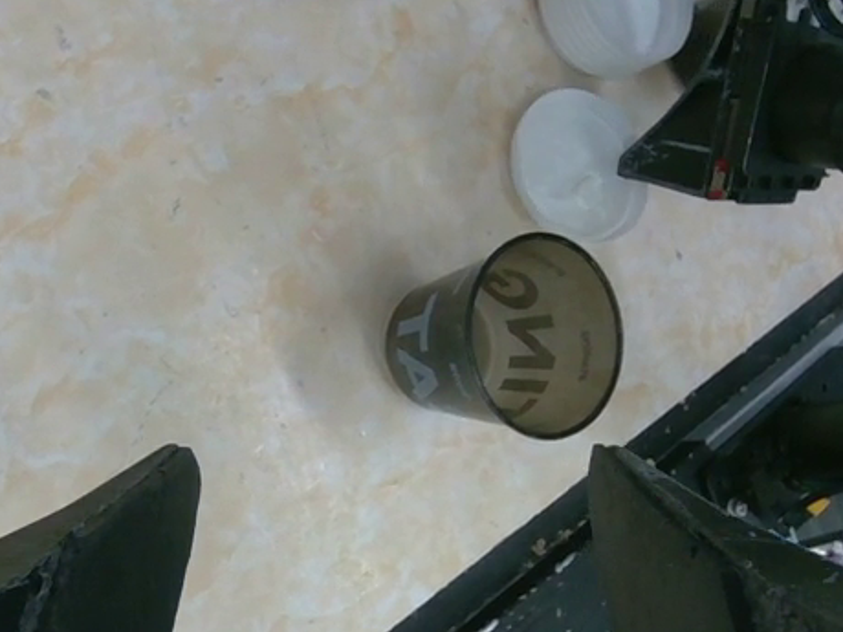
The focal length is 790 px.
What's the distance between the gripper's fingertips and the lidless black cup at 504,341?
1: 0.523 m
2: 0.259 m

2: 0.259 m

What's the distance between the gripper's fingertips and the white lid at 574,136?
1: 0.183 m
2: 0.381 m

2: 0.381 m

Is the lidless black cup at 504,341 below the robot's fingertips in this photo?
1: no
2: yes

1: no

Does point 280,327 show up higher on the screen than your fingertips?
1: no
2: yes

2: yes

